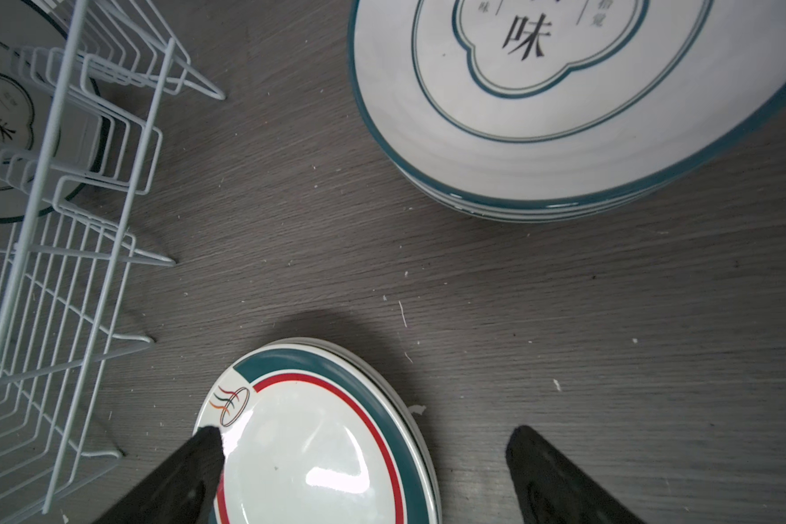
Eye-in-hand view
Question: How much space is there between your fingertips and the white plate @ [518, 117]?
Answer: 154mm

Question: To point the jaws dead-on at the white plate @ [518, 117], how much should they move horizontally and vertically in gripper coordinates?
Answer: 73mm to the right; 85mm up

